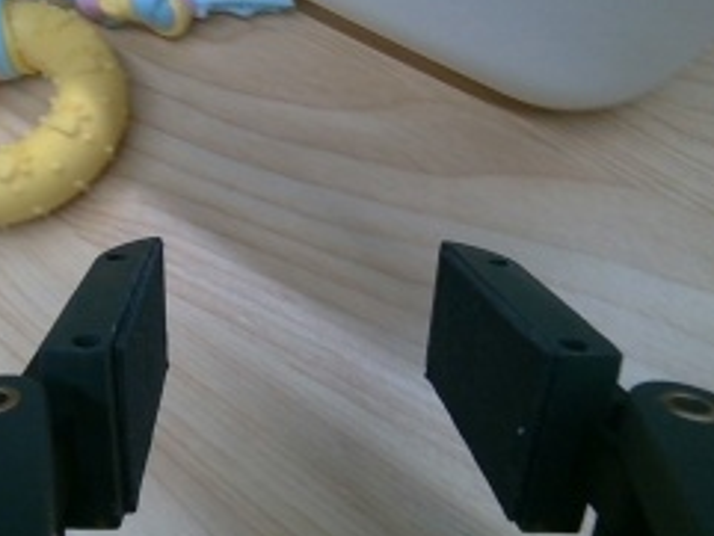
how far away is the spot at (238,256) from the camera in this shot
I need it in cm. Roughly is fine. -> 16 centimeters
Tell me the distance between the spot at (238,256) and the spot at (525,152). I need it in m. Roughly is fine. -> 0.08 meters
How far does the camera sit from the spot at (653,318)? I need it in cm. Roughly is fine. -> 16 centimeters
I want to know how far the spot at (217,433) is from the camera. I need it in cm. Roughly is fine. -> 14 centimeters
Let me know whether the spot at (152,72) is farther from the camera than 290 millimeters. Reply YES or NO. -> NO
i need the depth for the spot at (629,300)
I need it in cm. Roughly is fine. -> 16 centimeters
